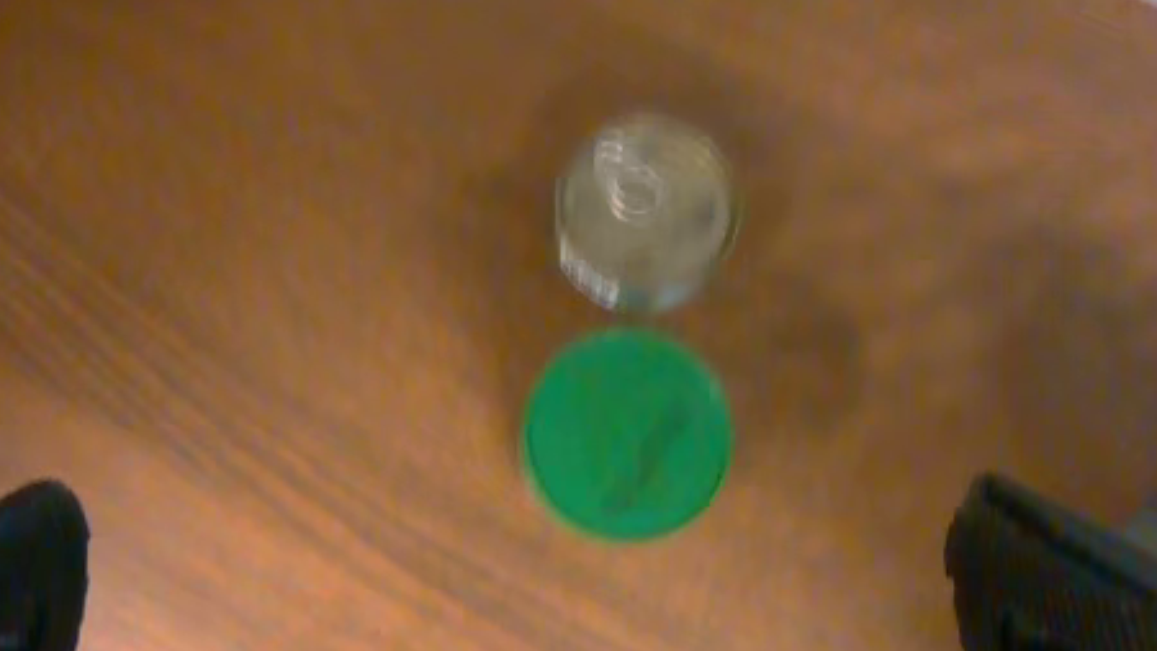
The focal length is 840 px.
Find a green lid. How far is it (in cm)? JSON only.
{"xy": [628, 433], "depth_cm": 26.6}
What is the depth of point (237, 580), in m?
0.322
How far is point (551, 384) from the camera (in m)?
0.269
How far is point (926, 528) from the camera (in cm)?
8.7
